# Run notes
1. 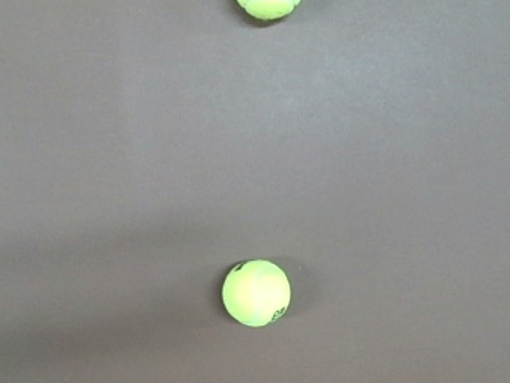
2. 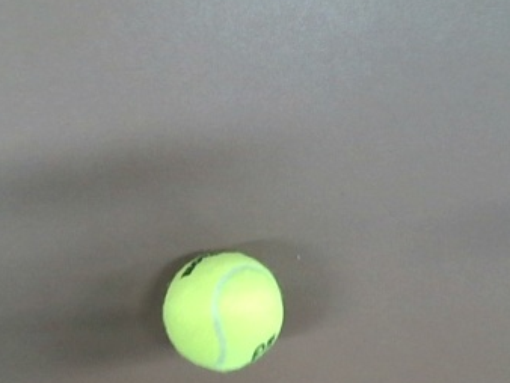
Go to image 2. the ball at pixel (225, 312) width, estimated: 7 cm
